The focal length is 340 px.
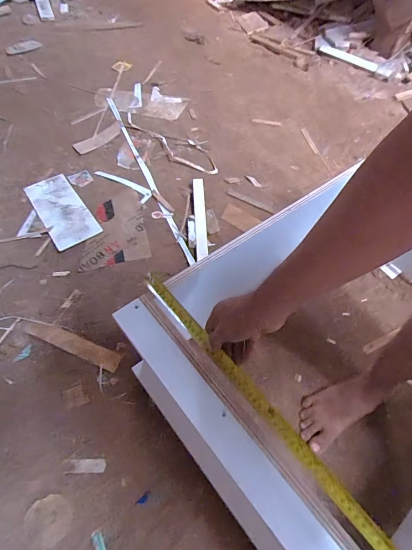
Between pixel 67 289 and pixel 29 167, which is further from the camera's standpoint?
pixel 29 167

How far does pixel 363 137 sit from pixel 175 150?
763 millimetres

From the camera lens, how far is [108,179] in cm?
119.2

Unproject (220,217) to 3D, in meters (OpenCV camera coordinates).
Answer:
(0.045, -0.185, 1.095)

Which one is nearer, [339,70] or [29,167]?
[29,167]

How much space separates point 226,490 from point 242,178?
3.057 ft

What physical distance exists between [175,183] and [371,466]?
0.982 m

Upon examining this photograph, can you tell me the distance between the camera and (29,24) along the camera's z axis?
1772 mm

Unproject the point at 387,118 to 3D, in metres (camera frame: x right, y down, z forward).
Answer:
(0.774, -0.665, 1.458)

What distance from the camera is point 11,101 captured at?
1.425 meters

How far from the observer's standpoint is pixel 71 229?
1.048m

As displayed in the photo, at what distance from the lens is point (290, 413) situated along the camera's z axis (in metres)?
0.809

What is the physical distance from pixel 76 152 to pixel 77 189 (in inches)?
6.67

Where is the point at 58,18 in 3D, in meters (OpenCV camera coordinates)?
(-0.801, -1.395, 1.861)

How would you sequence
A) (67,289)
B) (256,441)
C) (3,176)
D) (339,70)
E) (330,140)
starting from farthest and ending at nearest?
(339,70) → (330,140) → (3,176) → (67,289) → (256,441)

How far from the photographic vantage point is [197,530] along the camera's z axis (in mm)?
662

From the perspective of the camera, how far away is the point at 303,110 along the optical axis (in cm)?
148.8

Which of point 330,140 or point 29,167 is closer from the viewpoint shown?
point 29,167

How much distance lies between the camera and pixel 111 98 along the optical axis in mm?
1470

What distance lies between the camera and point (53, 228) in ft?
3.456

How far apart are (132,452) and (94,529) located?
0.459 ft

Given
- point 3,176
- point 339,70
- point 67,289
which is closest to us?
point 67,289

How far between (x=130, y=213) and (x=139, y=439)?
666 millimetres
